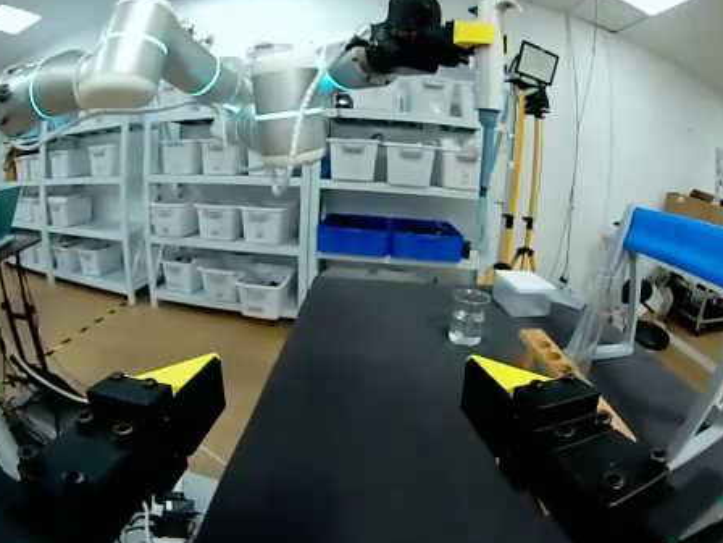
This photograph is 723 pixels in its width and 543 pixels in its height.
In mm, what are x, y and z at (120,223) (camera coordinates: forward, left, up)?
(2436, 2123, 375)

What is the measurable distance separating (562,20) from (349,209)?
2530 mm

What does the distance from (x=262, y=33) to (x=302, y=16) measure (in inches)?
13.53

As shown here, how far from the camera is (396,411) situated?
389 mm

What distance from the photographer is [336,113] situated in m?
1.786

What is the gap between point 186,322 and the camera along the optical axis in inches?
81.20

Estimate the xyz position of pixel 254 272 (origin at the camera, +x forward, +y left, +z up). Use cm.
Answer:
(222.7, 72.3, -1.2)

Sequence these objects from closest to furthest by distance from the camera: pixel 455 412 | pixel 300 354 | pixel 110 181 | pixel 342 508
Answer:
pixel 342 508, pixel 455 412, pixel 300 354, pixel 110 181

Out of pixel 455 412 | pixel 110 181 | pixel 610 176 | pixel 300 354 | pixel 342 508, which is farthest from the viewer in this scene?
pixel 610 176

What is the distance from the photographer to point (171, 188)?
2.408 metres

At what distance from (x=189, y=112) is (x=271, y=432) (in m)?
2.154

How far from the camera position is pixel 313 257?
204.7 centimetres

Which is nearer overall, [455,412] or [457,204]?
[455,412]

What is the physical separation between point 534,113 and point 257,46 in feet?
5.950

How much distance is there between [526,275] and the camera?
74.4cm

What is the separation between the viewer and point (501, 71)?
0.899ft

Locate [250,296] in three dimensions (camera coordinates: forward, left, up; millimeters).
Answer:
(1978, 663, -157)

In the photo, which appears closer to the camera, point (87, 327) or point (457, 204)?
point (87, 327)

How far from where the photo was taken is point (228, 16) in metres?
2.048

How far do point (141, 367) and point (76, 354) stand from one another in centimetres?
47.7

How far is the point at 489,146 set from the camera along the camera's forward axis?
30.8 centimetres

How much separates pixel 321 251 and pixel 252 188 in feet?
2.797

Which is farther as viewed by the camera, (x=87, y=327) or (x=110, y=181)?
(x=110, y=181)
